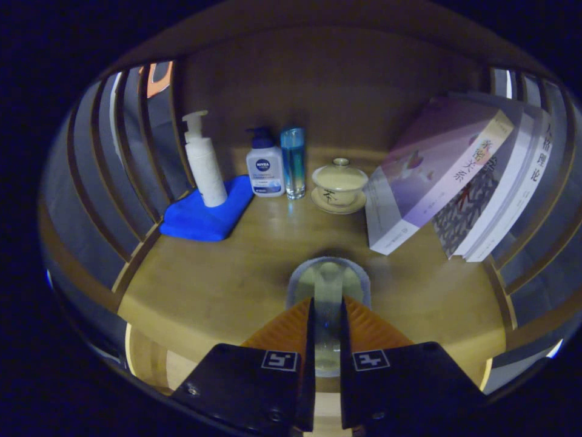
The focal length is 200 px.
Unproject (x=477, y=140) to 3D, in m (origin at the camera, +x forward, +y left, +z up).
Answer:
(0.102, -0.157, 0.085)

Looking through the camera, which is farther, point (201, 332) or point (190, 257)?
point (190, 257)

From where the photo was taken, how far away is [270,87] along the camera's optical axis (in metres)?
0.239

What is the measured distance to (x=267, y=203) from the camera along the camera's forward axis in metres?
0.337

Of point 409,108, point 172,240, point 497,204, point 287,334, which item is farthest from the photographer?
point 172,240

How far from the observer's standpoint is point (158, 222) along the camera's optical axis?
0.292 m

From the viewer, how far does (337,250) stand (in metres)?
0.243

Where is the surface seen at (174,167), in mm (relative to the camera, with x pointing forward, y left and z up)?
(324, 228, 111)

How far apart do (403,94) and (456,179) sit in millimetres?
179

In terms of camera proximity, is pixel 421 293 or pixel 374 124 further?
pixel 374 124

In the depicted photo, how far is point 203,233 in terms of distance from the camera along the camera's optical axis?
0.276 metres

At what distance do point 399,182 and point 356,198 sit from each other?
0.078 metres

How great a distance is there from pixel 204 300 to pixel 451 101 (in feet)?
1.344

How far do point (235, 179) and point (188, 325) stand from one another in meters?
0.291

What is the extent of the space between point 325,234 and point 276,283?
0.103m

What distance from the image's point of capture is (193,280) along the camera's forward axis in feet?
0.732

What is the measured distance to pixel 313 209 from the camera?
1.027ft

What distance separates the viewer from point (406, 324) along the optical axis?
15.0 centimetres

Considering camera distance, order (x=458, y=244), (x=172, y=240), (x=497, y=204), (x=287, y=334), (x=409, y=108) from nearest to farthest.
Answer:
(x=287, y=334) → (x=497, y=204) → (x=458, y=244) → (x=409, y=108) → (x=172, y=240)

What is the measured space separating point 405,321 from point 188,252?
0.973ft

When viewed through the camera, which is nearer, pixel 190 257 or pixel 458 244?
pixel 458 244

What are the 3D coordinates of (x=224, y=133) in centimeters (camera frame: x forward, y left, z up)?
(30.9, 12.4, 17.1)

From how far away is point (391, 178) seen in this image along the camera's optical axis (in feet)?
0.788
